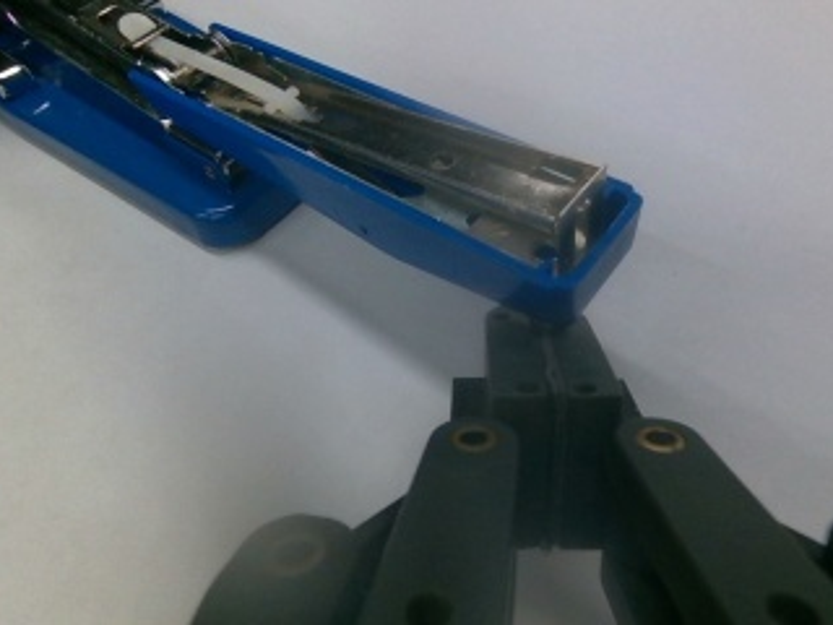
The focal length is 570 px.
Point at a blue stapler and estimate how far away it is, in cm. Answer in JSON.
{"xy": [256, 134], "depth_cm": 11.1}
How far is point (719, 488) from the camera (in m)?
0.06
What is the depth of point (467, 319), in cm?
12.5
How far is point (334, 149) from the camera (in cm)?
10.7
